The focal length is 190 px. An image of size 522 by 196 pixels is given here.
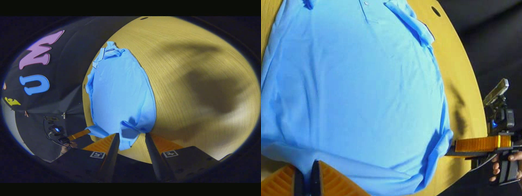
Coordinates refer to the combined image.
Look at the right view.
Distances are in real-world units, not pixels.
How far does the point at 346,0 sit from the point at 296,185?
34.9 cm

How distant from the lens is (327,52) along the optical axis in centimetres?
23.5

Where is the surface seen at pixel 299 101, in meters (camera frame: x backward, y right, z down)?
(-0.186, -0.099, 0.005)

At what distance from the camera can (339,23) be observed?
27.2 cm

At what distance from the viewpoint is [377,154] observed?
9.89 inches

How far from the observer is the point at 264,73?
0.163 metres

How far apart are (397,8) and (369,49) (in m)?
0.198

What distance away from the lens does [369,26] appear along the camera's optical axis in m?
0.327

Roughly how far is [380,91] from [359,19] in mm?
156

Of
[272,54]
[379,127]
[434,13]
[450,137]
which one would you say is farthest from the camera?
[434,13]

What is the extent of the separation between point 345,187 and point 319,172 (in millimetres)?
25

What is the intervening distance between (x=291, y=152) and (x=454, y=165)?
16.51 inches

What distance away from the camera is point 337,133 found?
211mm

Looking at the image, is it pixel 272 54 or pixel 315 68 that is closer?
pixel 272 54

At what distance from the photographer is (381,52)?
12.63 inches

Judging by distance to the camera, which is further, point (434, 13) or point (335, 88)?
point (434, 13)

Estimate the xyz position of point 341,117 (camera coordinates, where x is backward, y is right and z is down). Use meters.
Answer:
(-0.223, -0.060, 0.027)

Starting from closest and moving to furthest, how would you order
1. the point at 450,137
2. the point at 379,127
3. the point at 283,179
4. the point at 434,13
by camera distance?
the point at 283,179 → the point at 379,127 → the point at 450,137 → the point at 434,13

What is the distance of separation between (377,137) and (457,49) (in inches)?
24.02

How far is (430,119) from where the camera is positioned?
1.236ft

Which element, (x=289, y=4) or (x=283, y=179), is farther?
(x=289, y=4)

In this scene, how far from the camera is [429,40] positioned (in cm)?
44.1

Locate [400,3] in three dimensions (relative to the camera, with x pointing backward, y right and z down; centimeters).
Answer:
(-46.5, 5.0, -28.7)
